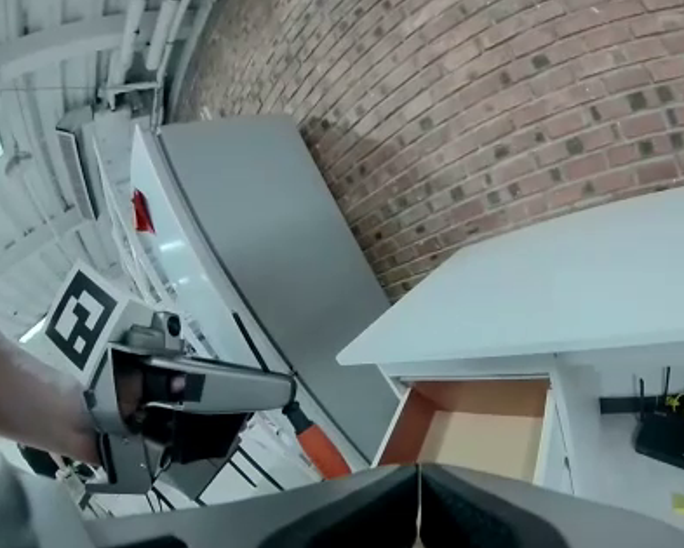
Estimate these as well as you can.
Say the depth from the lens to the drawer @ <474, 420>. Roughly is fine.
It's 41cm away.
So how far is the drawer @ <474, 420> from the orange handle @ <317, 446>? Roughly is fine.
I get 39cm.
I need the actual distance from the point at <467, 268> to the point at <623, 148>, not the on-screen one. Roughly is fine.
Looks like 53cm.
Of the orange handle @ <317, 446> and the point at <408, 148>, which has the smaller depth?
Closer: the orange handle @ <317, 446>
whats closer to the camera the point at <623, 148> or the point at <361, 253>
The point at <623, 148>, by the look of it.
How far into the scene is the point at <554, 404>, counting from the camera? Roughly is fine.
24cm, roughly.
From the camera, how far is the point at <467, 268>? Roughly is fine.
Its depth is about 56cm.
